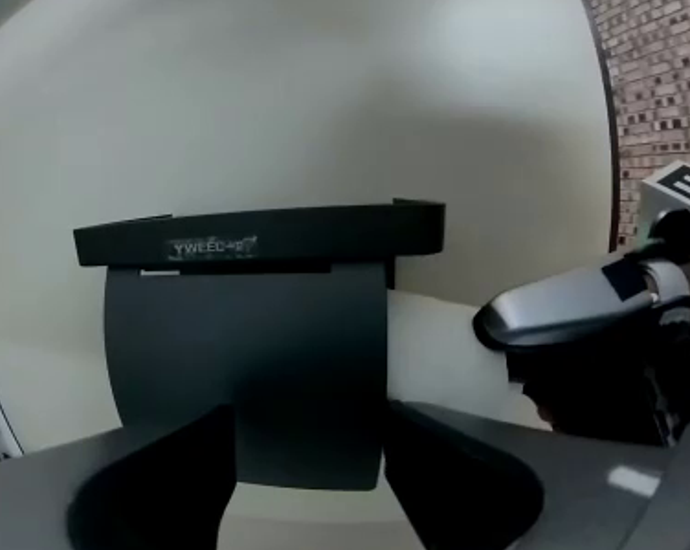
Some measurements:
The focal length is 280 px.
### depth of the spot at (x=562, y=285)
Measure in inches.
The spot at (x=562, y=285) lies at roughly 3.9 in from the camera.

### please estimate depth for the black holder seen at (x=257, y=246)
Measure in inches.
The black holder seen at (x=257, y=246) appears at a camera distance of 3.9 in.

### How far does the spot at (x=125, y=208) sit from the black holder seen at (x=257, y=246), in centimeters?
Taking depth into account, the black holder seen at (x=257, y=246) and the spot at (x=125, y=208) are 19.0 cm apart.

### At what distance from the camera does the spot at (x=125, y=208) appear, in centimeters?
Relative to the camera, the spot at (x=125, y=208) sits at a depth of 19.4 cm.

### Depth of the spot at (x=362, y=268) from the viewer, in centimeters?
Relative to the camera, the spot at (x=362, y=268) sits at a depth of 10.3 cm.

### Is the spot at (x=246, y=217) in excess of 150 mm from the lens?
No

